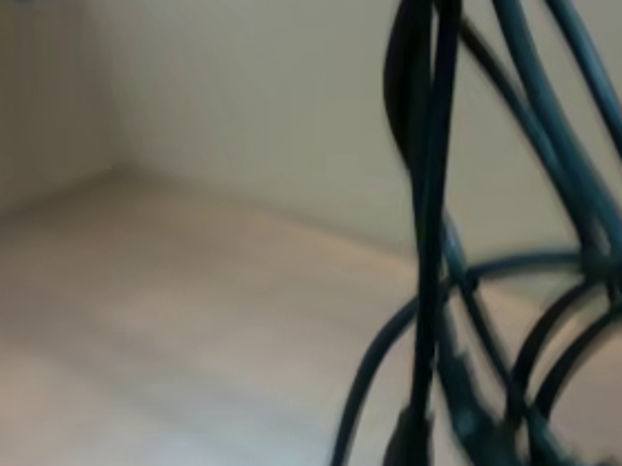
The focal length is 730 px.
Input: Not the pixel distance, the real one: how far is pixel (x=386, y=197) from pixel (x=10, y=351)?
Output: distance from pixel (x=386, y=197) to pixel (x=10, y=351) is roughly 13.2 inches
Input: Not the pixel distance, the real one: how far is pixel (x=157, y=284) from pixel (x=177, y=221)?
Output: distance from pixel (x=157, y=284) to pixel (x=177, y=221) is roughly 5.0 inches
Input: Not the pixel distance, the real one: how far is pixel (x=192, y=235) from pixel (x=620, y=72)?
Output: distance from pixel (x=192, y=235) to pixel (x=620, y=72) is roughly 17.7 inches
